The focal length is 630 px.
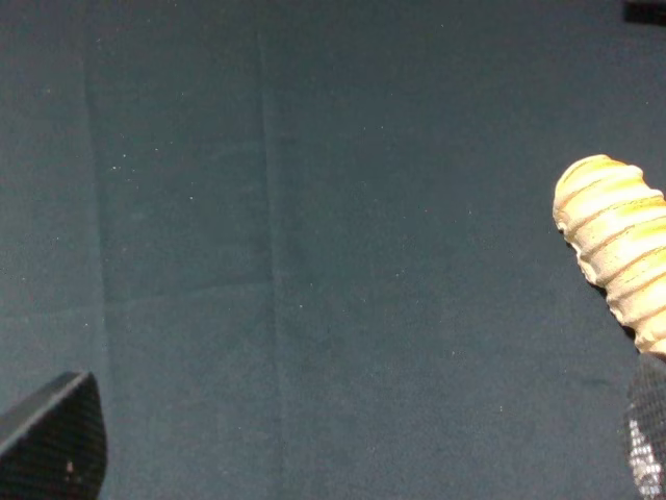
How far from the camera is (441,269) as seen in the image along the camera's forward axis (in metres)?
0.402

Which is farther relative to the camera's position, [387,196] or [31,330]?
[387,196]

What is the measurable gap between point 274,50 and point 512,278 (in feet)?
0.860

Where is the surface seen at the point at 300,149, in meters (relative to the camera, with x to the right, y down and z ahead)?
(-0.023, -0.070, 0.455)

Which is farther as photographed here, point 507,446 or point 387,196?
point 387,196

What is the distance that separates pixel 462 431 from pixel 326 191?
0.181 m

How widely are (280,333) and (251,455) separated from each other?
72 millimetres

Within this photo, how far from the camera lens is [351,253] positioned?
0.408m

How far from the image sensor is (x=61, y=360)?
0.372m

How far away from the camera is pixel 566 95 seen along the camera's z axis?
47.9 centimetres

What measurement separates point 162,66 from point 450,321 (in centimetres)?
29.9

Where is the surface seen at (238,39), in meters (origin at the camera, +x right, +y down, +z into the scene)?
(-0.076, -0.168, 0.515)

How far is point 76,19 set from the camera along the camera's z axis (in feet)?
1.729

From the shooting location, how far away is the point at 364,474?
33.8 centimetres

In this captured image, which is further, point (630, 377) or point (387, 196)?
point (387, 196)

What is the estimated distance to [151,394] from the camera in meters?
0.361

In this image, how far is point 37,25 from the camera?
0.523 m
